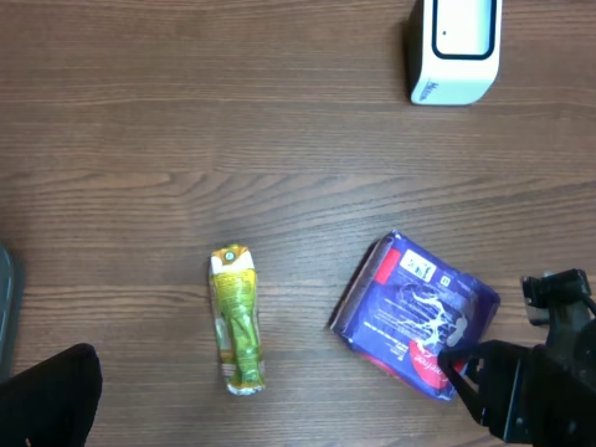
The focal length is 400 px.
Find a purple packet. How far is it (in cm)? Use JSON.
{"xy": [417, 308], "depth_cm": 38.6}
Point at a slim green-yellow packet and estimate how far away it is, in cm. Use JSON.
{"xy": [232, 272], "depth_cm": 37.8}
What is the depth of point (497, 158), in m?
0.490
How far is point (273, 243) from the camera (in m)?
0.443
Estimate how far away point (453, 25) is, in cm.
43.3
